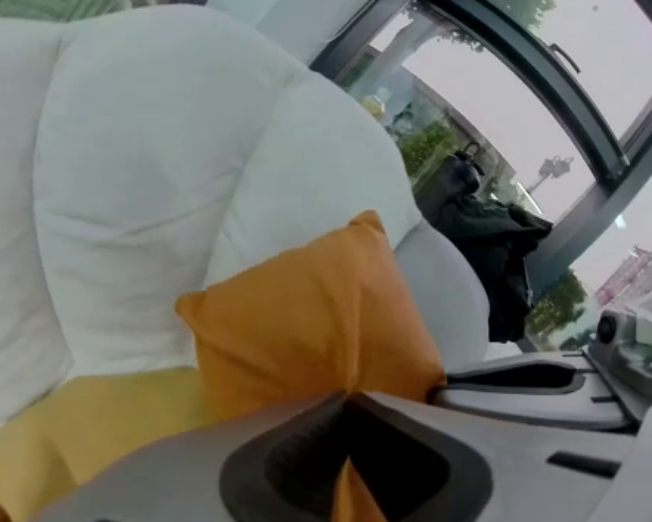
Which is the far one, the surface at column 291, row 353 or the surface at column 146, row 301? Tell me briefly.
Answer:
The surface at column 146, row 301 is further.
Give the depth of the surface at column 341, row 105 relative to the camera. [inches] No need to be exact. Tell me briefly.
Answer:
10 inches, roughly.
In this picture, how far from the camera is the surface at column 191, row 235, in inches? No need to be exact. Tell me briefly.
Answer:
The depth is 8 inches.
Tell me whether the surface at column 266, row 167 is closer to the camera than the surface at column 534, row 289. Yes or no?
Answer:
yes
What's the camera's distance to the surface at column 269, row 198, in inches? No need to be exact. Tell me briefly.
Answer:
Estimated at 9 inches.
